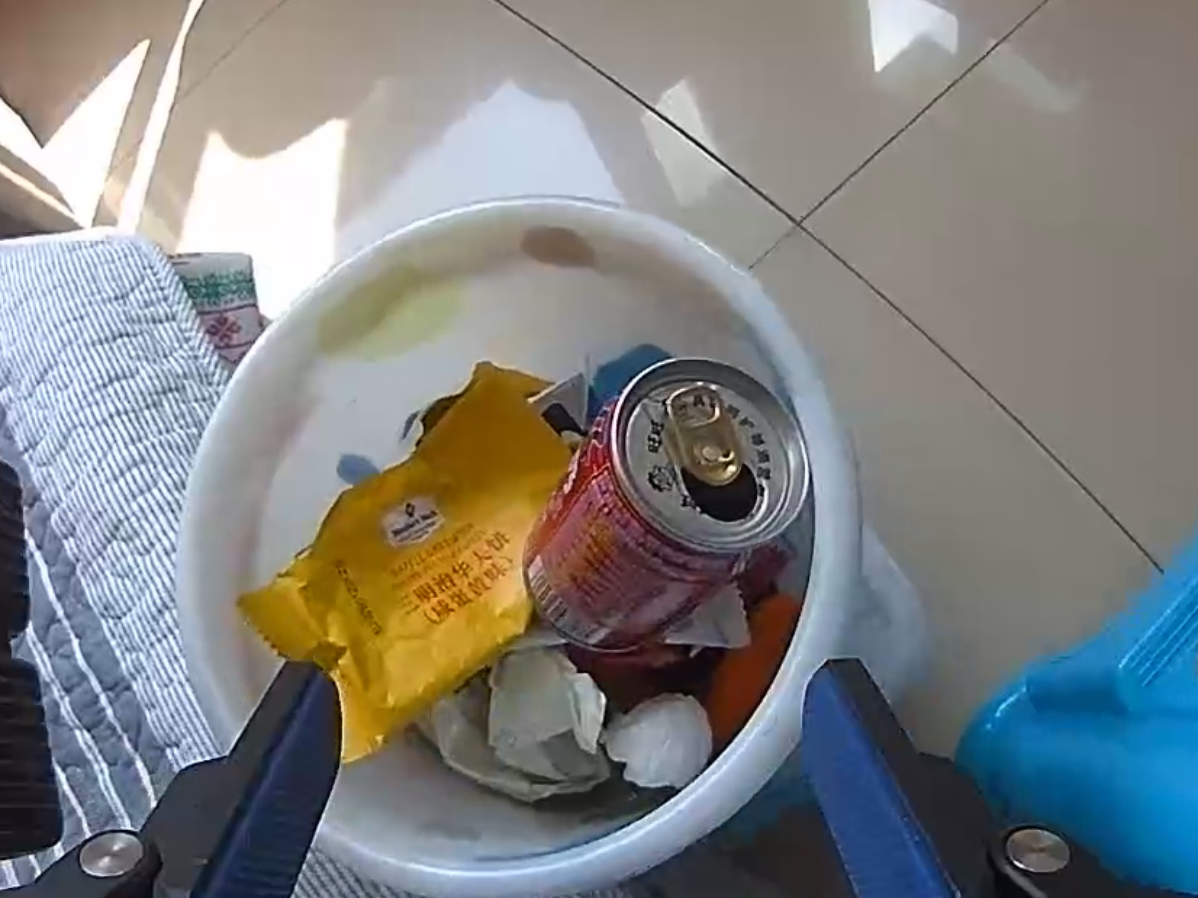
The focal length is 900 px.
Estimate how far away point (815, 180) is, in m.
0.563
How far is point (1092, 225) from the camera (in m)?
0.491
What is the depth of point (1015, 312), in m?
0.495
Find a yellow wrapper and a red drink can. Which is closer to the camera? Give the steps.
Yellow wrapper: at (403, 596), depth ≈ 25.4 cm
Red drink can: at (693, 472), depth ≈ 19.6 cm
Compare the depths: 19.6 < 25.4
Closer to the camera: red drink can
